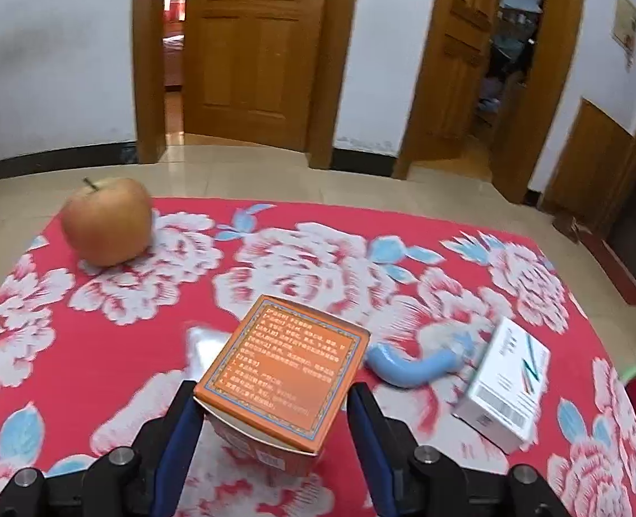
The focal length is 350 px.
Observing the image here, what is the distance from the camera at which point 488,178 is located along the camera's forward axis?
2274 millimetres

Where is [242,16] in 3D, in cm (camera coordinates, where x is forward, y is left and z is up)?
(147.1, 34.9, 130.4)

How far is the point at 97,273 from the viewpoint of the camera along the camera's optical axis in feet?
0.714

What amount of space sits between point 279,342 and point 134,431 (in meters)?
0.099

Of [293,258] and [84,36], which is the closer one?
[293,258]

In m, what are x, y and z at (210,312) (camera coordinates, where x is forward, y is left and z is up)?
(0.209, 0.068, -0.033)

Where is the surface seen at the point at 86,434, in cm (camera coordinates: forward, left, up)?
(12.7, 11.6, -8.6)

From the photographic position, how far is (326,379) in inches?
4.10

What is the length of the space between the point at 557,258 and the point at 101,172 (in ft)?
8.085

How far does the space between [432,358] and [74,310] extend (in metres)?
0.232

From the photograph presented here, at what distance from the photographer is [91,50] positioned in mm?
1129

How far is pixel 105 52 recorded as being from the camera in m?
1.162

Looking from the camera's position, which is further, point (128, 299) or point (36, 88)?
point (36, 88)

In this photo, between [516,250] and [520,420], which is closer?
[520,420]

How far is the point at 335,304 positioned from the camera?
23.3 cm

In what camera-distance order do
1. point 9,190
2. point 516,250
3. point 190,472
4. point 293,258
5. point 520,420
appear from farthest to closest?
point 9,190 → point 516,250 → point 293,258 → point 520,420 → point 190,472

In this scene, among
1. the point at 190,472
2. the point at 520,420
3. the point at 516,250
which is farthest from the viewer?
the point at 516,250

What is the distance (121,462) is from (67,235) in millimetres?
195

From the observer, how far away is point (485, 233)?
1.192 feet

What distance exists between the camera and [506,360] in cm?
19.2

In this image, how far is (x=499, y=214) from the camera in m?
1.802

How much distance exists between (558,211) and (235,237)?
261.2cm

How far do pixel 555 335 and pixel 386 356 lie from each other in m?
0.191
